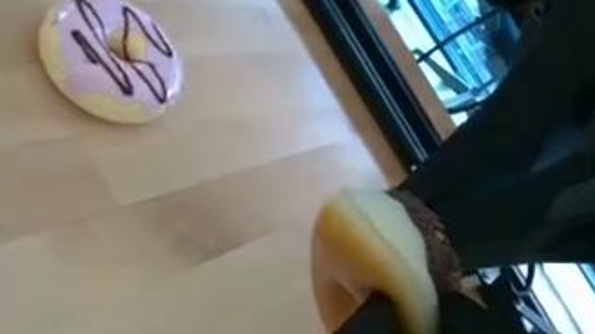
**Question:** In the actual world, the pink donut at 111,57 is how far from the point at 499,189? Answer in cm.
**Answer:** roughly 27 centimeters

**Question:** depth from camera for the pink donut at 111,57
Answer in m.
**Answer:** Its depth is about 0.35 meters.

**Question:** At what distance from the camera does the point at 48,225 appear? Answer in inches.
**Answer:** It's roughly 12 inches from the lens.

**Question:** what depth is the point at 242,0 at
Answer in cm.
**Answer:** Maybe 54 centimeters.

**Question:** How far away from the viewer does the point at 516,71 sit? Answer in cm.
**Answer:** The camera is 14 centimeters from the point at 516,71.

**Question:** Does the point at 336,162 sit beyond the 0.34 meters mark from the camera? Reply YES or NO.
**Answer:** YES.

